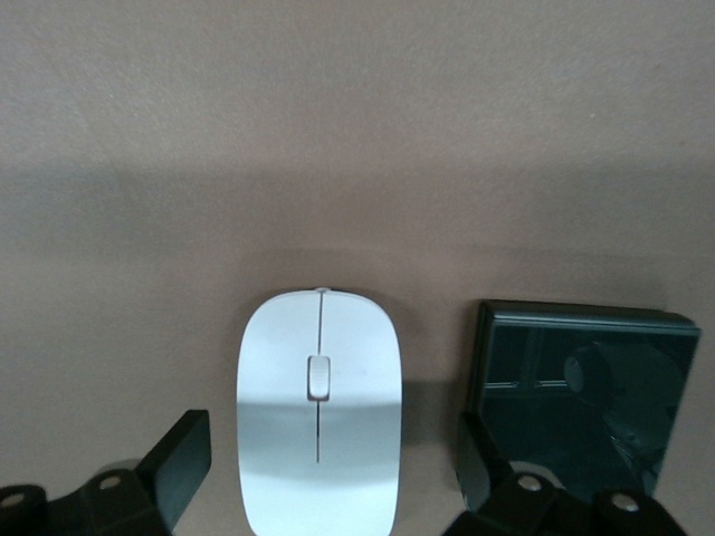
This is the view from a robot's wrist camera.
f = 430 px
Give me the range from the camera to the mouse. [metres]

0.141 meters

